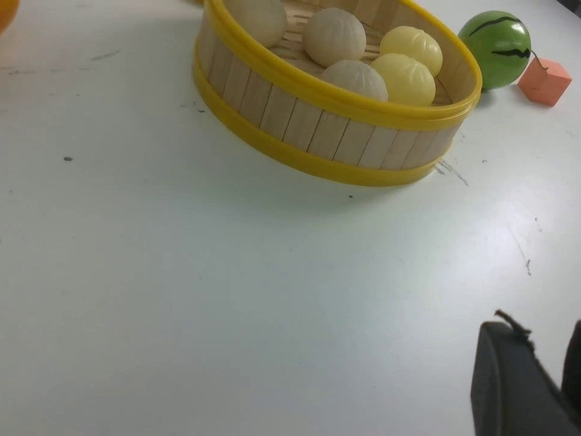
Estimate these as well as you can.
Q1. How much greater is the camera distance to point (x=267, y=240) than to point (x=127, y=293)?
A1. About 54 mm.

Q2. How much greater is the camera distance to point (x=294, y=129) than to point (x=338, y=305)?
A2. About 58 mm.

Q3. how about point (x=46, y=137), is it farther than 140 mm from the camera
A3. Yes.

